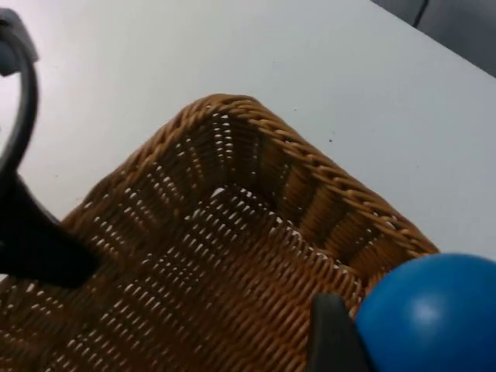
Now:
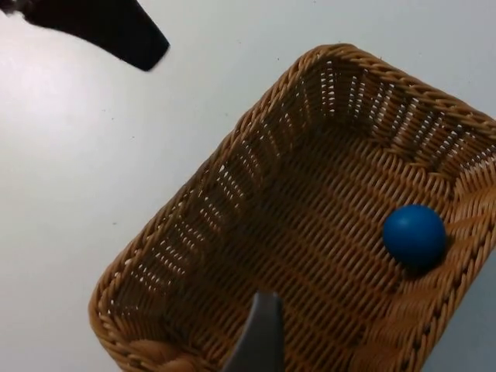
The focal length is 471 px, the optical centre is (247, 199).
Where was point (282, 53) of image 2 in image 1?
hidden
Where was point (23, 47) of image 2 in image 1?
out of view
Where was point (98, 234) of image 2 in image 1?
hidden
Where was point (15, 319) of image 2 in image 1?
out of view
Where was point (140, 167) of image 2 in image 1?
hidden
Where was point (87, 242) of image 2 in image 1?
hidden
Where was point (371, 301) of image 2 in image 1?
out of view
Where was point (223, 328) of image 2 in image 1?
out of view
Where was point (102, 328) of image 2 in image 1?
out of view
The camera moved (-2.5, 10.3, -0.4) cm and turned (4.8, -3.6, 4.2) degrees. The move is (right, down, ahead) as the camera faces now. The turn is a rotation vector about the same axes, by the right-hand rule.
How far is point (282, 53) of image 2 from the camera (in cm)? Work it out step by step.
In image 1: hidden, so can't triangulate
Estimated depth ≈ 47.7 cm
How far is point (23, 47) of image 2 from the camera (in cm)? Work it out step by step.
In image 1: out of view, so can't triangulate
Estimated depth ≈ 50.3 cm
